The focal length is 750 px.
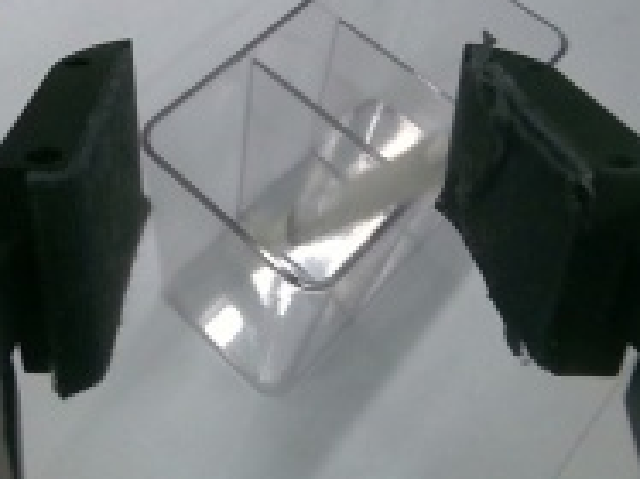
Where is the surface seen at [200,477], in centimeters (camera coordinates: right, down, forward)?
(-3.9, 7.6, 24.4)

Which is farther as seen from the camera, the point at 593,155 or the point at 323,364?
the point at 323,364

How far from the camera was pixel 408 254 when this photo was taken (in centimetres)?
28.5

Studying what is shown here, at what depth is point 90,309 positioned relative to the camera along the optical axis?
0.286 feet

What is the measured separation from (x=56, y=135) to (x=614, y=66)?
0.32m

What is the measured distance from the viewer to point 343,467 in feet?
0.83

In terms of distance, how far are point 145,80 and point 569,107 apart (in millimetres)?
243

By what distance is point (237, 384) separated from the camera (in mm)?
259

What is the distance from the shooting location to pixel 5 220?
8.1cm

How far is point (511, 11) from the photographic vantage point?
23.7 centimetres

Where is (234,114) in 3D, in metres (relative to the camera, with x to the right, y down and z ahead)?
(-0.026, -0.037, 0.215)

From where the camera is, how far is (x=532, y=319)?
0.319 ft

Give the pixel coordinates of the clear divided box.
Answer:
(326, 196)

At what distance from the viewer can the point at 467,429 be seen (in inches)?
10.38

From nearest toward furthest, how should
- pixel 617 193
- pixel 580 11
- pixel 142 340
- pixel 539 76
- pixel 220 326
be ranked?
pixel 617 193, pixel 539 76, pixel 220 326, pixel 142 340, pixel 580 11

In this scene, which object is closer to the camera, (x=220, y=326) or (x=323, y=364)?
(x=220, y=326)

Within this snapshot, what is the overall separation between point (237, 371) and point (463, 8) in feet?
0.47

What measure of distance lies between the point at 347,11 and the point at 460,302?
0.383 ft
